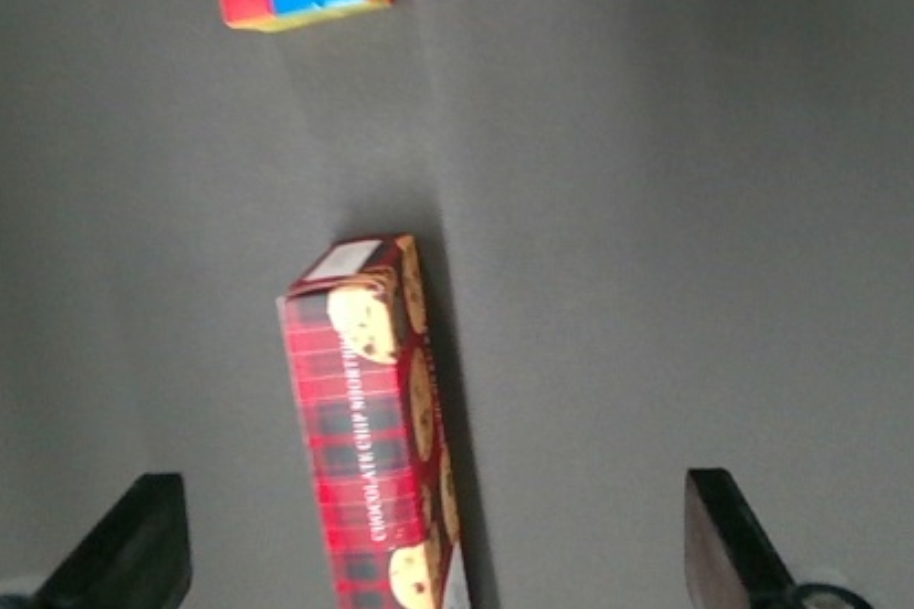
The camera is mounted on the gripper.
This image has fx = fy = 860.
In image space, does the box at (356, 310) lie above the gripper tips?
Yes.

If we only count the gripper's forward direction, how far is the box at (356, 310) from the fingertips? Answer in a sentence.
The remaining forward travel before the fingers are even with the box at (356, 310) is 154 mm.

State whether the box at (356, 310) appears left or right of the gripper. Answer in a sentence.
The box at (356, 310) is positioned to the gripper's left.

